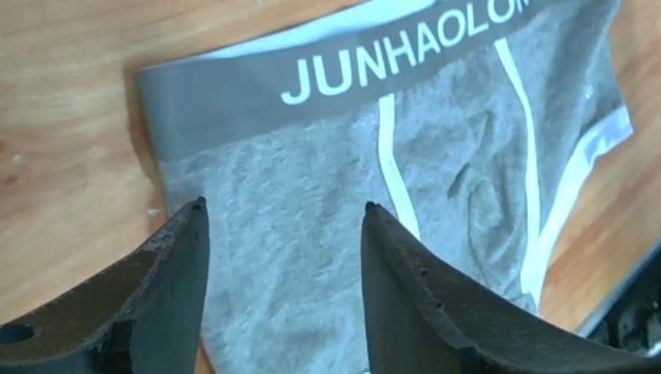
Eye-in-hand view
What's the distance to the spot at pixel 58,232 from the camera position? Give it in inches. Roughly 7.8 in.
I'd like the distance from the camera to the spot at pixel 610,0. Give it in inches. Its depth is about 15.0 in.
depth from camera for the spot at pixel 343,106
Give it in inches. About 10.4 in from the camera.
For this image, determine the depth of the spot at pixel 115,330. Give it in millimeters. About 76 mm from the camera.
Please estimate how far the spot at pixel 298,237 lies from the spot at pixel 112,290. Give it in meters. Estimated: 0.169 m.
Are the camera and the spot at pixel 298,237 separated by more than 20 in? No.
